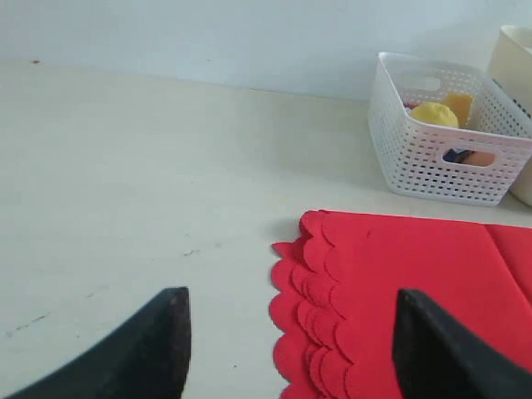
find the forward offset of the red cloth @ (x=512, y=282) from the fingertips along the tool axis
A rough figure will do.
10 inches
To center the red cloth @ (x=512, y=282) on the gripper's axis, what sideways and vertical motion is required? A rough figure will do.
right 7 inches / down 5 inches
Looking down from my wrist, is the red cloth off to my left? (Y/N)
N
